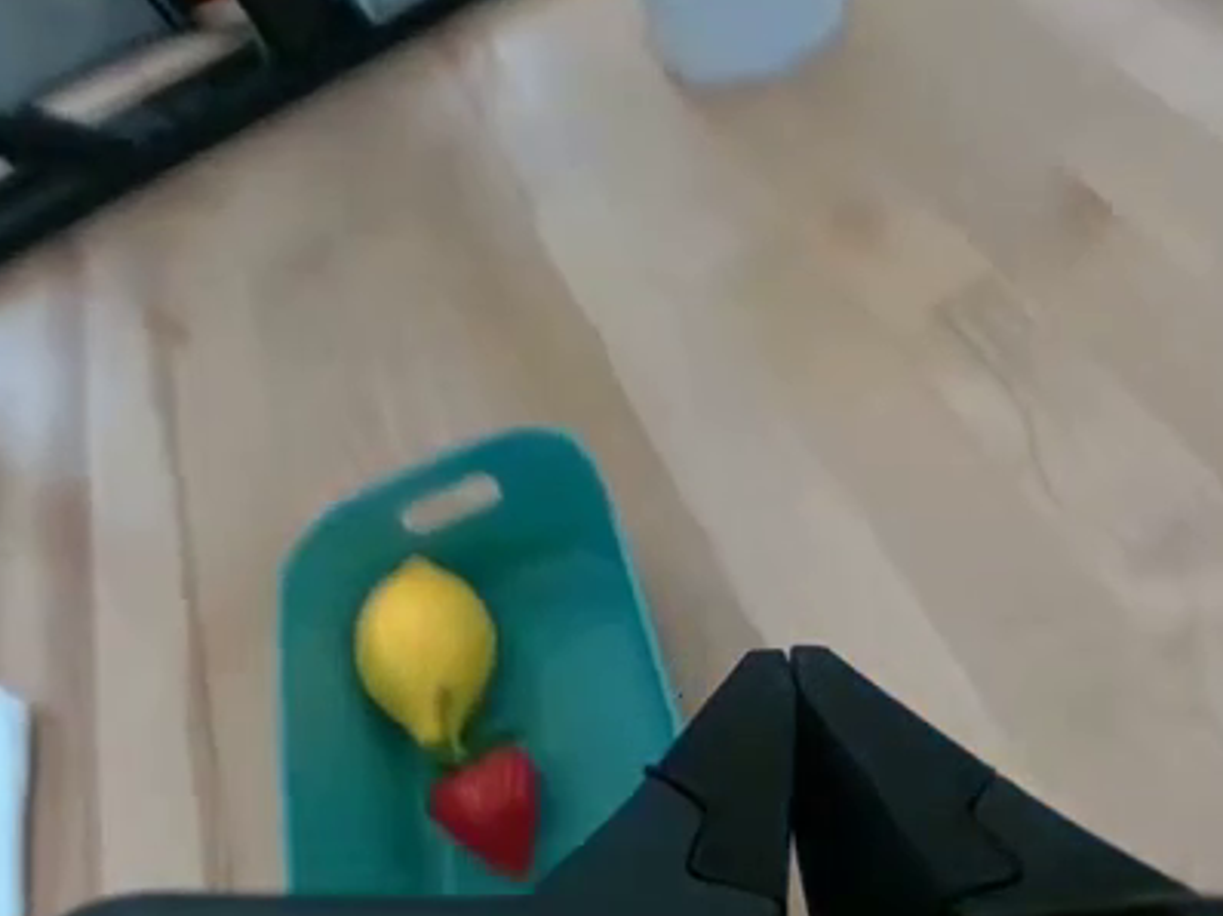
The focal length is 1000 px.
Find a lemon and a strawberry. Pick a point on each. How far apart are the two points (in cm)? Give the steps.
Lemon: at (428, 653), depth ~ 29.3 cm
Strawberry: at (490, 806), depth ~ 27.0 cm
Difference across the image ~ 4.5 cm
Depth difference = 29.3 - 27.0 = 2.3 cm
Straight-line distance = sqrt(difference across the image**2 + depth difference**2) = sqrt(4.5**2 + 2.3**2) = 5.1 cm
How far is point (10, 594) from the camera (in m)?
0.414
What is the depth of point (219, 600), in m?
0.377
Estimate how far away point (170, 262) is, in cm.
52.1
